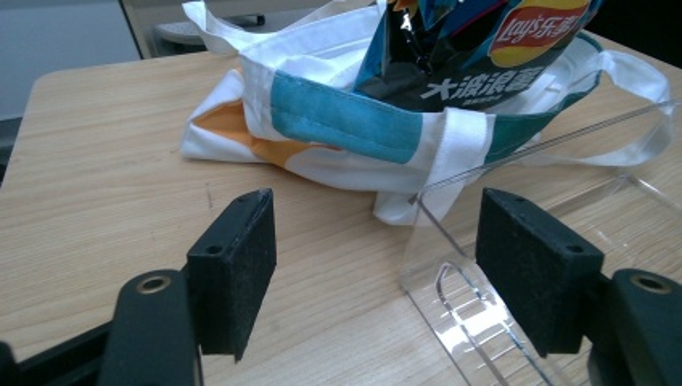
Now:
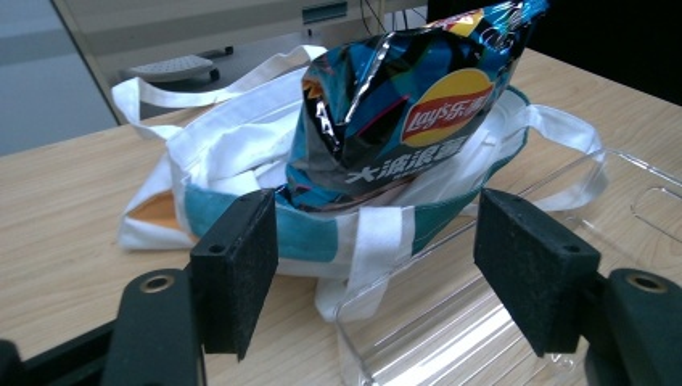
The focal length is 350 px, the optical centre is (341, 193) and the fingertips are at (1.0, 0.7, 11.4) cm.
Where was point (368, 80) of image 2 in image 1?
out of view
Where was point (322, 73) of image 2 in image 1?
out of view
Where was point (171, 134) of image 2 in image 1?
[242, 47]
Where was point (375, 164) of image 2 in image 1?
[456, 78]
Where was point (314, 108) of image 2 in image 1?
[400, 20]
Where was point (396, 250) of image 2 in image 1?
[479, 149]
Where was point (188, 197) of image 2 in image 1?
[277, 83]
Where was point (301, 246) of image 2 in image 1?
[381, 141]
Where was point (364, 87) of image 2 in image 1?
out of view
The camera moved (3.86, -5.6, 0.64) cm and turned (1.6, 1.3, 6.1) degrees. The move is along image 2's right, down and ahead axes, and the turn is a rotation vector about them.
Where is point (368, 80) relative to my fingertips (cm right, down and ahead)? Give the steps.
In image 1: out of view, so can't triangulate
Depth by eye ≈ 17.2 cm
Right of the camera = (x − centre x) × depth / focal length = (368 − 341) × 17.2 / 350 = 1.3 cm
Down from the camera = (y − centre y) × depth / focal length = (80 − 193) × 17.2 / 350 = -5.6 cm
Offset = (right, down, depth) − fingertips = (1.3, -5.6, 17.2) − (1.0, 0.7, 11.4) = (0.3, -6.3, 5.8) cm
Is that point where the fingertips would close? no
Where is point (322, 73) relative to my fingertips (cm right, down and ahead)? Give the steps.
In image 1: out of view, so can't triangulate
Depth by eye ≈ 20.6 cm
Right of the camera = (x − centre x) × depth / focal length = (322 − 341) × 20.6 / 350 = -1.1 cm
Down from the camera = (y − centre y) × depth / focal length = (73 − 193) × 20.6 / 350 = -7.1 cm
Offset = (right, down, depth) − fingertips = (-1.1, -7.1, 20.6) − (1.0, 0.7, 11.4) = (-2.1, -7.8, 9.2) cm
Is that point where the fingertips would close? no
